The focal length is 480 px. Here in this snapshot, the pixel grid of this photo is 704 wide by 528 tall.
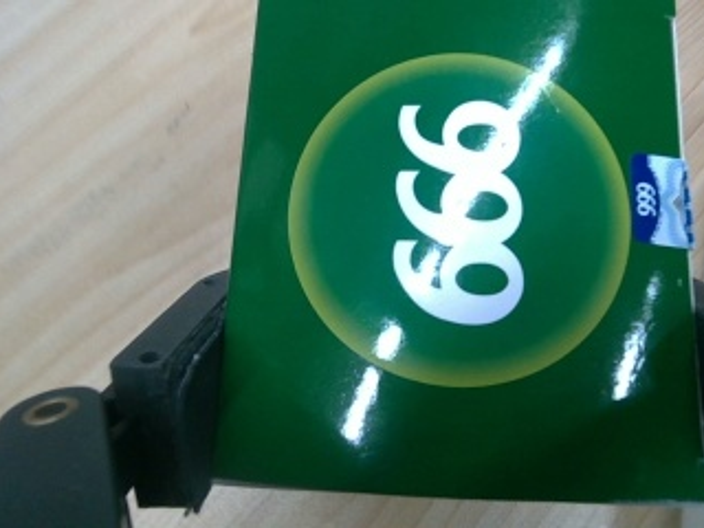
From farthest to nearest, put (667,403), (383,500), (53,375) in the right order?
(53,375) > (383,500) > (667,403)

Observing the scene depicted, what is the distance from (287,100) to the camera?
0.084 metres

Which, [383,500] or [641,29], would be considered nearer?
[641,29]

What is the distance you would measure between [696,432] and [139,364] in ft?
0.276

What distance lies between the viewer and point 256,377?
0.079 meters

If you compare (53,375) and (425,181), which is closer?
(425,181)

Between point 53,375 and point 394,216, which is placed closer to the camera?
point 394,216

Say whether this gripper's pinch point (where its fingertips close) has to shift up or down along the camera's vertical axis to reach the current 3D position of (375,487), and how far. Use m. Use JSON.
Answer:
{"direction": "down", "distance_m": 0.027}

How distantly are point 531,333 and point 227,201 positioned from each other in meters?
0.133

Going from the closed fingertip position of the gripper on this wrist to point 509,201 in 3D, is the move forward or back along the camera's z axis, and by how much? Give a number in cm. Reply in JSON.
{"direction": "back", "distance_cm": 3.4}

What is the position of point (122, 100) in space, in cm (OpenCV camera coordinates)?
(-8.9, -6.4, 19.2)

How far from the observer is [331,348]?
7.8cm

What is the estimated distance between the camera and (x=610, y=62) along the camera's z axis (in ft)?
0.263

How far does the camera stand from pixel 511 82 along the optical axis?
81 millimetres

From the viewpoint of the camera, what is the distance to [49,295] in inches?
7.06

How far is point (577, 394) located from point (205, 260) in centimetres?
13.7

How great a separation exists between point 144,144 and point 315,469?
15.5 cm

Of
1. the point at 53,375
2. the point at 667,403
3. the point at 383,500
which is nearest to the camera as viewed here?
the point at 667,403

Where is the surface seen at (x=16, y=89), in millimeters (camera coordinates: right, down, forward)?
(-132, -69, 198)

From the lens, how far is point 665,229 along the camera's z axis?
7.5 cm

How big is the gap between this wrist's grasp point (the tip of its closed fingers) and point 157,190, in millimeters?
120

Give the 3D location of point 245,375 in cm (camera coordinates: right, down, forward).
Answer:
(-1.7, 1.8, 7.9)

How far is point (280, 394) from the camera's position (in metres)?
0.078

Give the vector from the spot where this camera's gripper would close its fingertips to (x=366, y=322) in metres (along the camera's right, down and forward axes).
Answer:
(-0.017, 0.002, -0.035)

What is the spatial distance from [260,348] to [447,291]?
3.2 cm

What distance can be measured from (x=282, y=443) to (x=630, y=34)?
0.092 m

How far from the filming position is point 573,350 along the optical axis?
0.243 feet
